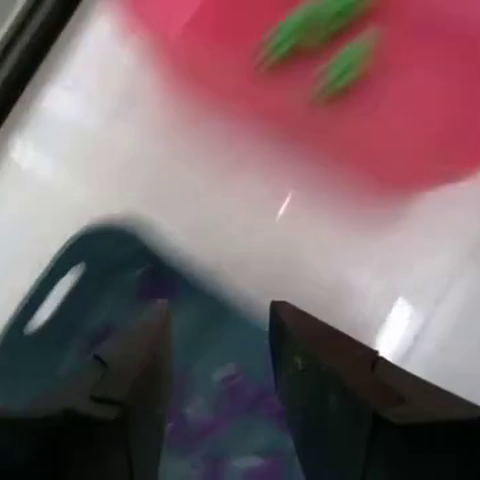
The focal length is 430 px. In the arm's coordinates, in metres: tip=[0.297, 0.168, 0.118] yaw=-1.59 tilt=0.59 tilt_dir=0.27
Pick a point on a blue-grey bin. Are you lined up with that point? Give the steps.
Blue-grey bin: pixel (66, 300)
Going straight down, the gripper lands at: (247, 329)
Offset right in the picture ≈ -0.085 m
Offset up in the picture ≈ 0.013 m
Picture right, in the arm's axes = (cos(yaw), sin(yaw)) = (cos(-1.59), sin(-1.59)) = (-0.019, -1.000)
Picture up, in the arm's axes = (-sin(yaw), cos(yaw)) = (1.000, -0.019)
Move = offset right * picture right + offset up * picture up = -0.085 * (-0.019, -1.000) + 0.013 * (1.000, -0.019) = (0.015, 0.085) m
New position = tip + move = (0.297, 0.168) + (0.015, 0.085) = (0.312, 0.253) m
Length of the move = sqrt(0.015^2 + 0.085^2) = 0.086 m
Lined up (within 0.02 m)? 0.086 >= 0.02, so no
